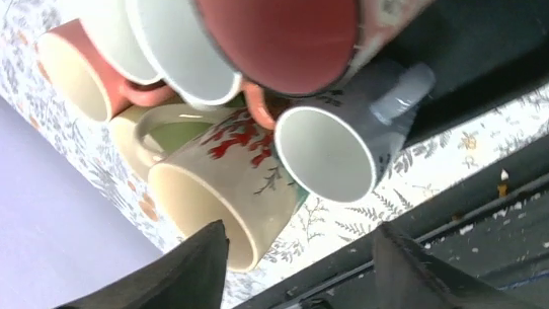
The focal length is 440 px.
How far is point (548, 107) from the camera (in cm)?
25.2
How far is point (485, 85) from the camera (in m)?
0.258
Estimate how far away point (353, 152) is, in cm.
27.2
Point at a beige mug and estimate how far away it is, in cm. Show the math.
Pixel: (224, 180)
Opposite edges: (194, 138), (268, 247)
Size in pixels = √((268 − 194)² + (247 − 138)²) = 132 px
True size ≈ 8.2 cm
Depth = focal length × true size / size in pixels = 440 × 8.2 / 132 = 27.3 cm
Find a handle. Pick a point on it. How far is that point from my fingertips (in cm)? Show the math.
Where the fingertips would meet: at (299, 232), depth ≈ 14.9 cm
Handle: at (415, 82), depth ≈ 22.8 cm
Ahead = object depth − fingertip depth = 22.8 − 14.9 = 7.9 cm
Right of the fingertips ≈ 6.0 cm
Down from the fingertips ≈ -6.8 cm
Total distance = √(ahead² + right² + down²) = √(7.9² + 6.0² + (-6.8)²) = 12.0 cm
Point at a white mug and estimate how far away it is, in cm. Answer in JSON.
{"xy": [328, 140], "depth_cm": 27.3}
